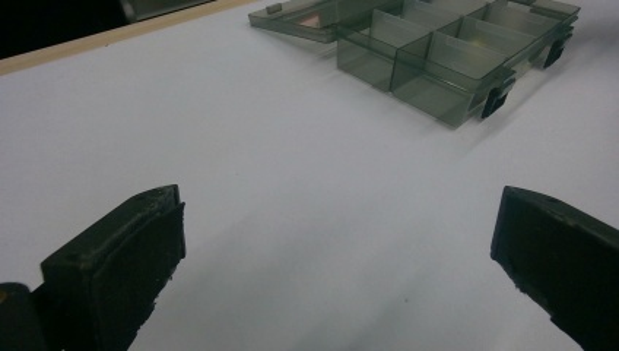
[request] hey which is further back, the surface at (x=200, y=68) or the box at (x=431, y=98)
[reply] The surface at (x=200, y=68).
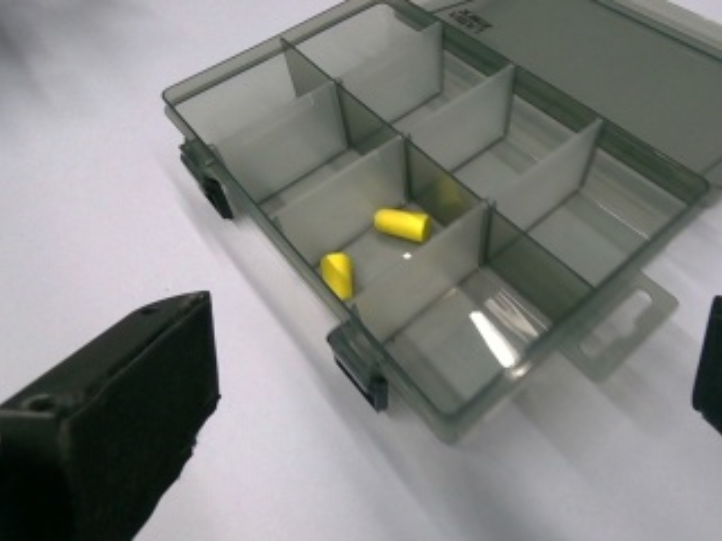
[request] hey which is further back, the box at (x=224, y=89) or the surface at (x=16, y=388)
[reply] The box at (x=224, y=89).
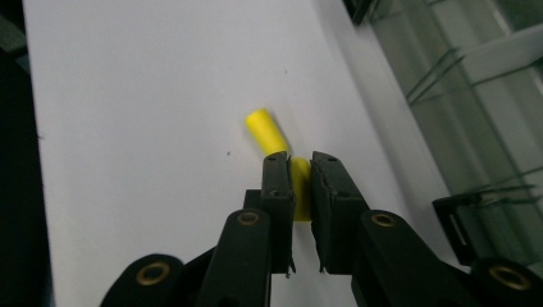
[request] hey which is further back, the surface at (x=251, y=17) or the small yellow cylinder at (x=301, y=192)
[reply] The surface at (x=251, y=17).
